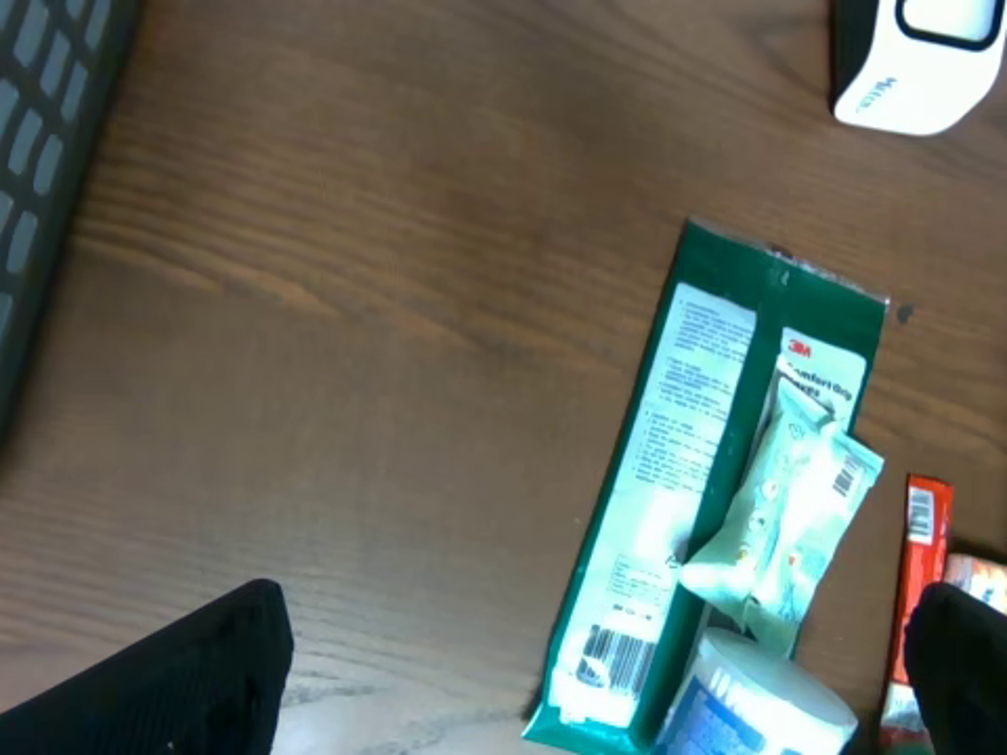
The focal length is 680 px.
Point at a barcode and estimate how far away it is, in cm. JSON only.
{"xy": [613, 663], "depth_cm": 35.8}
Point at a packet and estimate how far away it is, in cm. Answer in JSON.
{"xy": [758, 567], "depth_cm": 35.1}
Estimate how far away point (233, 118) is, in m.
0.37
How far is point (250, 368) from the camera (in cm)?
35.0
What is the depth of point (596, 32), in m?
0.42
